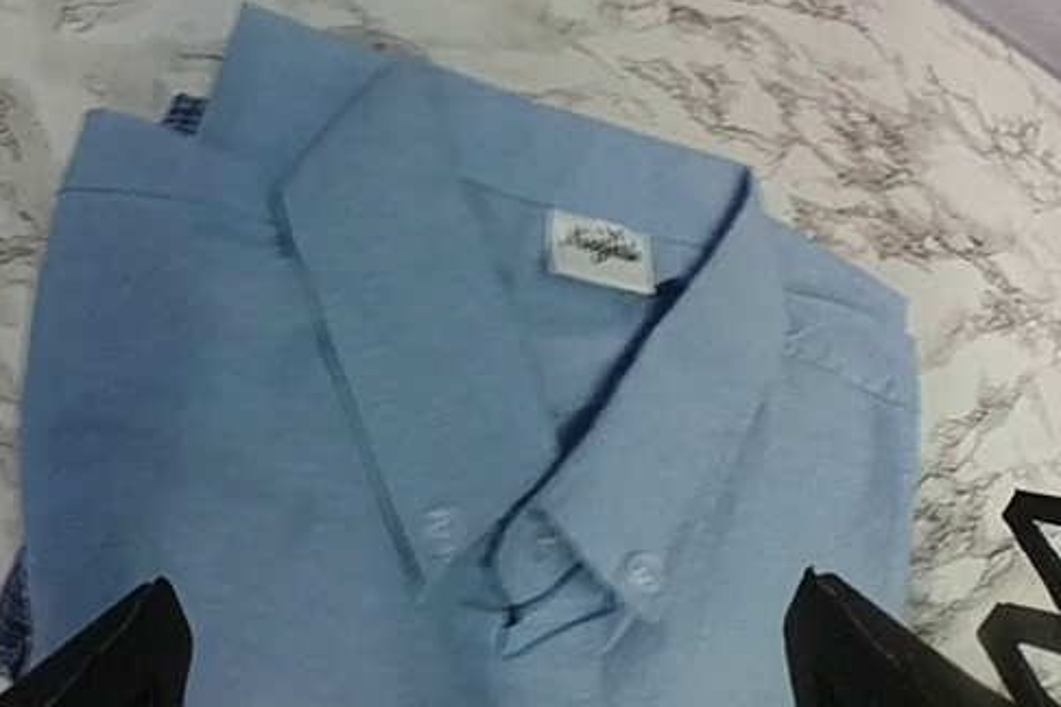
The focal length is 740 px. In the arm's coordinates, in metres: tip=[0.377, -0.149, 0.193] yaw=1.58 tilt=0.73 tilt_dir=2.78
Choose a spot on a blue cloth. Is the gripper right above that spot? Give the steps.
Blue cloth: pixel (470, 502)
Going straight down, the gripper lands at: (399, 558)
Error right in the picture ≈ 0.017 m
Error up in the picture ≈ 0.012 m
Picture right, in the arm's axes = (cos(yaw), sin(yaw)) = (cos(1.58), sin(1.58)) = (-0.009, 1.000)
Picture up, in the arm's axes = (-sin(yaw), cos(yaw)) = (-1.000, -0.009)
Move = error right · picture right + error up · picture up = 0.017 · (-0.009, 1.000) + 0.012 · (-1.000, -0.009) = (-0.012, 0.017) m
Goal = tip + move = (0.377, -0.149) + (-0.012, 0.017) = (0.365, -0.132) m
Length of the move = √((-0.012)² + 0.017²) = 0.021 m
Lined up (within 0.02 m)? 0.021 ≥ 0.02, so no
